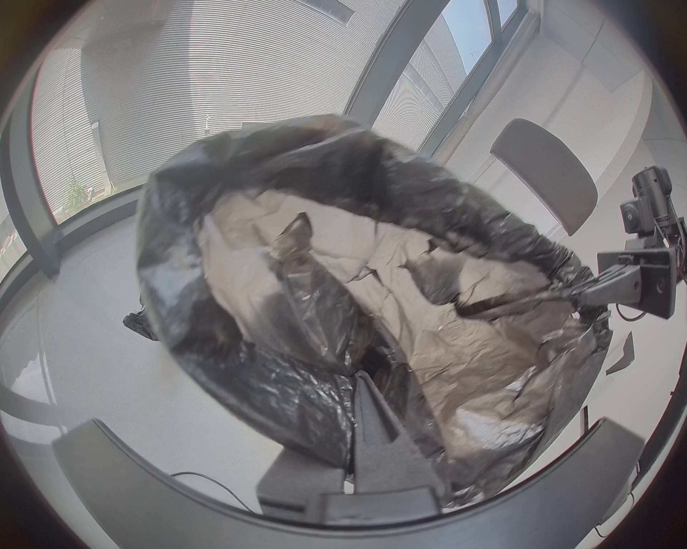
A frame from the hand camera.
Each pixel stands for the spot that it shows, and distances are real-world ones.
**Question:** How far do you reckon the spot at pixel x=461, y=161 is from the spot at pixel x=487, y=183?
**Answer:** About 0.40 meters

**Question:** How far do you reckon the spot at pixel x=422, y=148 is from the spot at pixel x=428, y=143?
**Answer:** About 0.09 meters

**Question:** How far do you reckon the spot at pixel x=427, y=151 is from the spot at pixel x=293, y=113?
**Answer:** About 1.72 meters

**Question:** The spot at pixel x=461, y=161 vs the spot at pixel x=293, y=113, which is nearer the lens?
**Answer:** The spot at pixel x=293, y=113

**Question:** In this picture, how far from the camera is the spot at pixel x=450, y=154?
**Answer:** About 1.67 meters

**Question:** depth from camera for the spot at pixel x=487, y=183
**Answer:** About 1.66 meters

**Question:** For this image, determine the depth of the spot at pixel x=427, y=151.
**Answer:** About 1.74 meters

**Question:** depth of the spot at pixel x=422, y=148
**Answer:** About 1.74 meters

